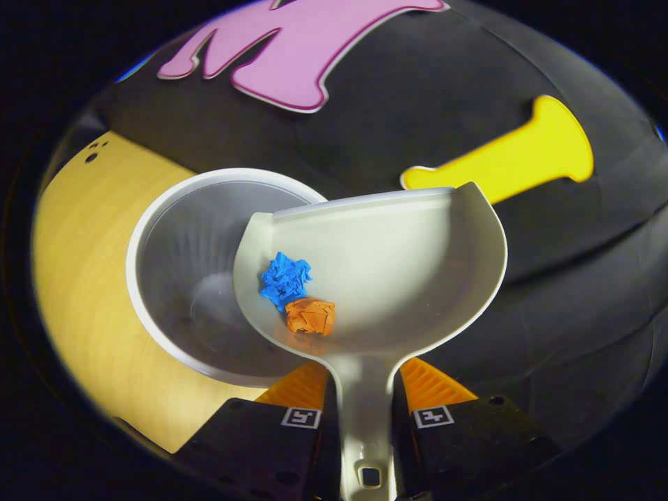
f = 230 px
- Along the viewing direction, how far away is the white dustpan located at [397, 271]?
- About 155 millimetres.
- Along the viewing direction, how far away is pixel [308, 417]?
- About 61 millimetres.
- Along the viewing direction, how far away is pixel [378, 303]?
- About 150 millimetres.
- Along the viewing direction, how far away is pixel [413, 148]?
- About 269 millimetres.
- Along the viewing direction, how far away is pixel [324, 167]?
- About 349 millimetres.
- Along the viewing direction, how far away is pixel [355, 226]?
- About 177 millimetres.
